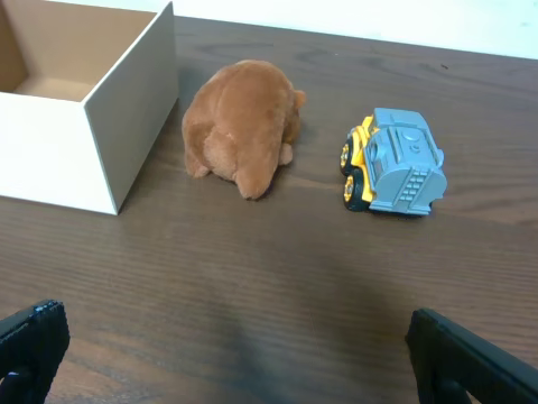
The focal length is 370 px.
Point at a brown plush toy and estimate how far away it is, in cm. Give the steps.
Location: (241, 119)
Edges: (222, 176), (268, 63)
Apparent size = sqrt((268 - 222)**2 + (176 - 63)**2) = 122 px
Actual size ~ 9.8 cm
Depth = focal length * actual size / apparent size = 370 * 9.8 / 122 = 29.7 cm
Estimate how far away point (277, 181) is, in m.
0.326
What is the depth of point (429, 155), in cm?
25.2
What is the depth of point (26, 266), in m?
0.255
